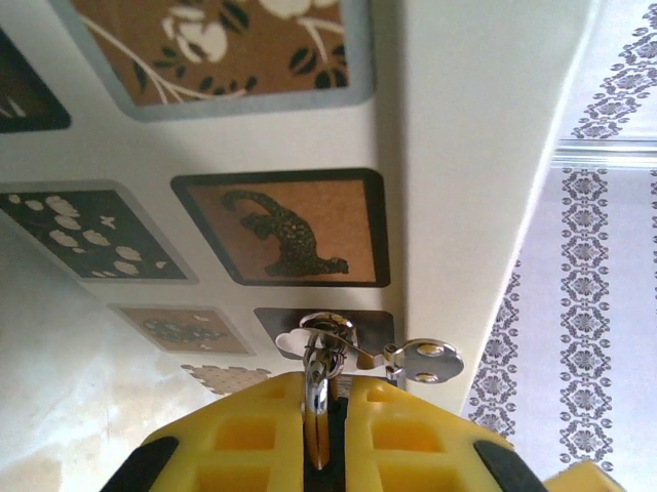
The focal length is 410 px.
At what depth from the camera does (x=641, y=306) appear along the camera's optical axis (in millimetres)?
636

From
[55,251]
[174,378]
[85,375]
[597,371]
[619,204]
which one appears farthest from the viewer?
[619,204]

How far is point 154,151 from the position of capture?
0.174 feet

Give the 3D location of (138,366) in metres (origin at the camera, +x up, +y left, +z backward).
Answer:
(-0.038, 0.060, -0.130)

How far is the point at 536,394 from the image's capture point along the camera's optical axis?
638 mm

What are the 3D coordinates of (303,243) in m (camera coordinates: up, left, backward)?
(0.001, 0.003, -0.065)

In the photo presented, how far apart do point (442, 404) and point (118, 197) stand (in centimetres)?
9.0

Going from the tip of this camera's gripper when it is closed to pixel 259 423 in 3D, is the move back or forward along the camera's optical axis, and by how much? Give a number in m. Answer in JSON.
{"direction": "back", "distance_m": 0.022}

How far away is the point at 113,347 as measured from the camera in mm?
119

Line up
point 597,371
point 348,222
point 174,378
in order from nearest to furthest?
1. point 348,222
2. point 174,378
3. point 597,371

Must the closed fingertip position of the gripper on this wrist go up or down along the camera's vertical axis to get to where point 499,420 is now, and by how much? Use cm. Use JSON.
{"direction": "down", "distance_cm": 24.0}

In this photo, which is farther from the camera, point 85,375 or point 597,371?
point 597,371

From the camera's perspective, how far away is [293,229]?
0.062 meters

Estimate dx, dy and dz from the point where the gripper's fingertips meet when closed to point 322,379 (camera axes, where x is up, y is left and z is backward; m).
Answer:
(0.010, 0.001, 0.019)

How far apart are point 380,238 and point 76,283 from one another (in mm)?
86

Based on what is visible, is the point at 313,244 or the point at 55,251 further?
the point at 55,251

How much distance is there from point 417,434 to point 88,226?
70 mm

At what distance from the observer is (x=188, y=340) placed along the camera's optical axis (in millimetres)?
115

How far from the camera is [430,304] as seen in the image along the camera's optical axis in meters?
0.070

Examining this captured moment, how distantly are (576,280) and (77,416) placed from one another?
2.449 feet

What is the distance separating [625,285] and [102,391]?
2.533 feet

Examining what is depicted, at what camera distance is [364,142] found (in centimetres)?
4.7

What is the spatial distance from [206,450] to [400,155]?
5.1 centimetres

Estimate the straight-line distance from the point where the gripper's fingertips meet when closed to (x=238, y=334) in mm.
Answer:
27

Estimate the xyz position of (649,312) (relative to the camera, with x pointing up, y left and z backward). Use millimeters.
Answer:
(-99, -518, -632)

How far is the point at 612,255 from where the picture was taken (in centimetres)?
66.6

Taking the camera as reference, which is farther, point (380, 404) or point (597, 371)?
point (597, 371)
